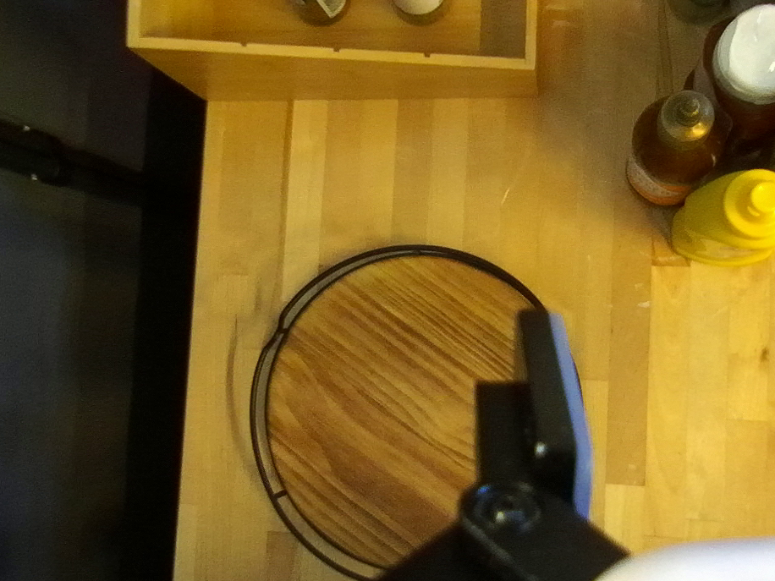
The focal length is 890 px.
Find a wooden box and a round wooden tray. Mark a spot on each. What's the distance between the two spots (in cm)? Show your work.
Wooden box: pixel (266, 67), depth ~ 62.3 cm
Round wooden tray: pixel (390, 342), depth ~ 65.4 cm
Gap in the image plane ~ 21.4 cm
Depth gap = 65.4 - 62.3 = 3.1 cm
Straight-line distance = sqrt(gap in the image plane**2 + depth gap**2) = sqrt(21.4**2 + 3.1**2) = 21.6 cm
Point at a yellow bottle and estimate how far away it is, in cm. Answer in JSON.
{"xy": [739, 216], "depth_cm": 51.7}
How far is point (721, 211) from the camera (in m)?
0.527
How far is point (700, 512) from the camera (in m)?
0.637
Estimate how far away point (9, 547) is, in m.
0.726
